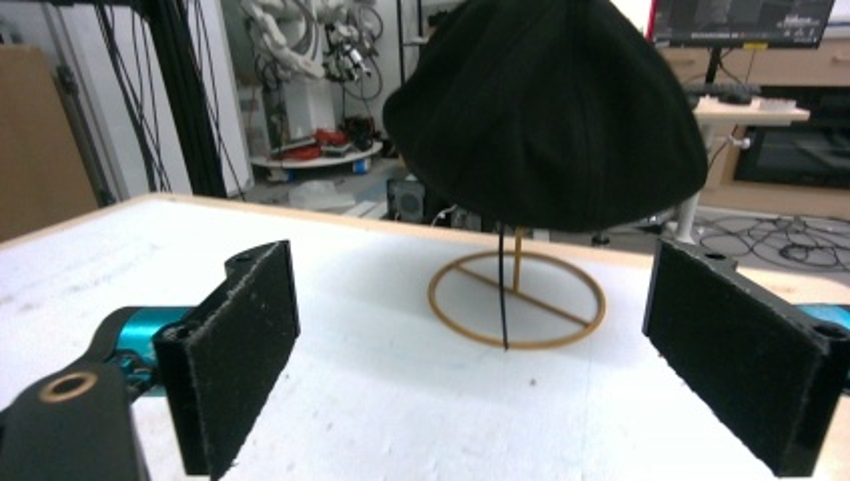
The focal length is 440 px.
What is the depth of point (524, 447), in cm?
24.7
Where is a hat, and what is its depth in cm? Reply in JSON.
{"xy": [546, 111], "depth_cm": 24.5}
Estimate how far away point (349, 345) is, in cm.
32.5
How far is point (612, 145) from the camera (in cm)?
24.4
